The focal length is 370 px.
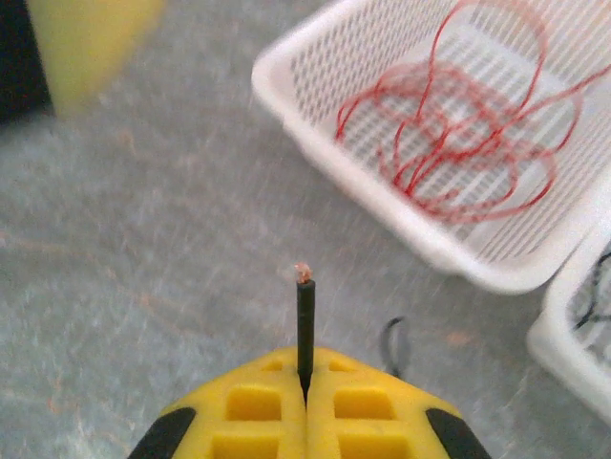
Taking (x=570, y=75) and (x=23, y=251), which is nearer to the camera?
(x=23, y=251)

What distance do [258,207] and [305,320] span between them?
0.30 meters

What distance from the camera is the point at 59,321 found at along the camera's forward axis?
0.31 meters

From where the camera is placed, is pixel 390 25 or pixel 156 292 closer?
pixel 156 292

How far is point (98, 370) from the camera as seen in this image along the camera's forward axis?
30.0cm

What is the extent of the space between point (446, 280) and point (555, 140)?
20.4cm

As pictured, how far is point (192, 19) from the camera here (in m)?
0.46

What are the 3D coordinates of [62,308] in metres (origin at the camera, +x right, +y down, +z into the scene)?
(-0.213, 0.071, 0.319)

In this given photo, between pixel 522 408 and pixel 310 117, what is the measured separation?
314 millimetres

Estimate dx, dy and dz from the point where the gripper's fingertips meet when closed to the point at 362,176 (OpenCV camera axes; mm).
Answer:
(36, -69, 162)

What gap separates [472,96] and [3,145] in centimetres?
50.4

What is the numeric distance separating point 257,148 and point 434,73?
0.734ft

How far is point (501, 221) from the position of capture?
0.35m

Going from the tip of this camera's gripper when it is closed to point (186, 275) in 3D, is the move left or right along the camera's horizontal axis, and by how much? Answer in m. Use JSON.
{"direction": "left", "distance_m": 0.110}

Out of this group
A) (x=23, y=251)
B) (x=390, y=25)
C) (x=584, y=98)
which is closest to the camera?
(x=23, y=251)

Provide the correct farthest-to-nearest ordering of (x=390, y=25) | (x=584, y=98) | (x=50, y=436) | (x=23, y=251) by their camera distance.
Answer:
(x=584, y=98) → (x=390, y=25) → (x=23, y=251) → (x=50, y=436)

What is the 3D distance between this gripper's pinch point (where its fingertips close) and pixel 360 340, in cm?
23.2

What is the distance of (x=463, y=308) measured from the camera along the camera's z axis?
0.33 meters

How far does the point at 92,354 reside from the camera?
0.30 m

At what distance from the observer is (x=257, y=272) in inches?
13.22

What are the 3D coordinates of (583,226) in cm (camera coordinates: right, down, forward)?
(18.1, 0.0, 24.4)

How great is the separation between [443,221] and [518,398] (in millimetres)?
159

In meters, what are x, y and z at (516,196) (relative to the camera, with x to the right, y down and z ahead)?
(0.201, -0.029, 0.361)

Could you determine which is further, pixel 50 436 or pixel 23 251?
pixel 23 251

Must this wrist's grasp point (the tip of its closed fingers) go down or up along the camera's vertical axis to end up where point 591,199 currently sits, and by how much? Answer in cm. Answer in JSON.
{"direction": "up", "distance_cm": 5.4}

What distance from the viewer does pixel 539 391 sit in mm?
300

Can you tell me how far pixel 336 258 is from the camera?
34.2cm
